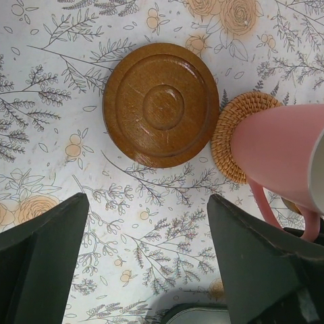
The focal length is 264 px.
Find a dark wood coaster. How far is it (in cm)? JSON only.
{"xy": [160, 104], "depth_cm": 23.6}
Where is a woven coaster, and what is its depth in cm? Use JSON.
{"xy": [224, 136], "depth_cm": 26.3}
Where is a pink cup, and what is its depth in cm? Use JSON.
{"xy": [287, 161], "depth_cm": 18.5}
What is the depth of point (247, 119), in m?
0.25
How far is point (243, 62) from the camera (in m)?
0.26
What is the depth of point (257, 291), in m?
0.08
